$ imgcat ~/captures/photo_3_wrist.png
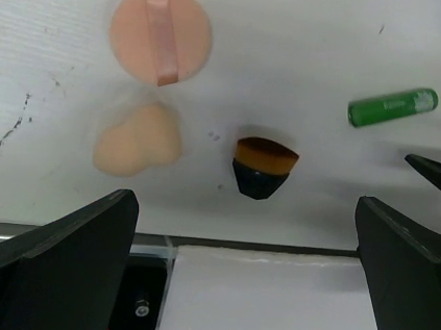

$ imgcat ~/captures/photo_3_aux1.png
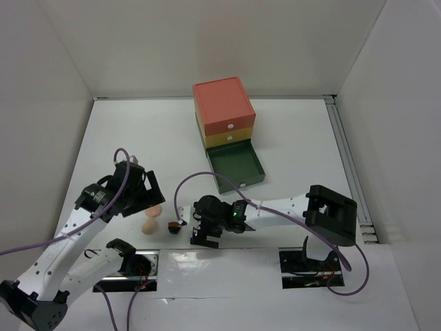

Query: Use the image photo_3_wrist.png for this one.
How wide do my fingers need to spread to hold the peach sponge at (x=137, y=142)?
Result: 37 millimeters
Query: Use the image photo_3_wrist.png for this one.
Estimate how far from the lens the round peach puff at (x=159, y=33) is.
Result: 241 millimeters
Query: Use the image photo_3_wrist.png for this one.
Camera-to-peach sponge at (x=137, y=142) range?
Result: 240 millimeters
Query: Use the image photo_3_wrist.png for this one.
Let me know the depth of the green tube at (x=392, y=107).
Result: 300 millimeters
